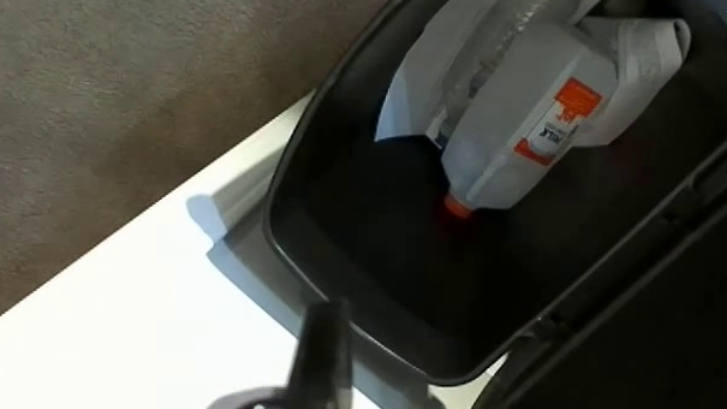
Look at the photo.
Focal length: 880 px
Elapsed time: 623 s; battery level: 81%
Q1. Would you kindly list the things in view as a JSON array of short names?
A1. ["black bin", "white plastic bottle with a label", "crumpled white and clear material", "white surface", "grey-brown textured surface", "dark blurry object at the bottom edge"]

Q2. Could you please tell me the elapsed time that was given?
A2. 623 s

Q3. Pick the nearer of the spot at 617,348 and the spot at 723,339.
A3. The spot at 723,339.

Q4. Is the milk jug at 526,120 or the spot at 274,190 the nearer one?
A4. The spot at 274,190.

Q5. Tell which is farther away: the spot at 537,52 or the spot at 671,408.
A5. The spot at 537,52.

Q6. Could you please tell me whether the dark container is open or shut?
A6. The dark container is open, so its contents can be seen.

Q7. camera to the bin at 341,284 distance pls
A7. 791 mm.

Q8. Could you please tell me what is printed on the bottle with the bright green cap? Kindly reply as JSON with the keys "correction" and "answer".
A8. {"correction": "The bottle's cap is orange-red, not bright green.", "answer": "Its label appears to include the word MILK."}

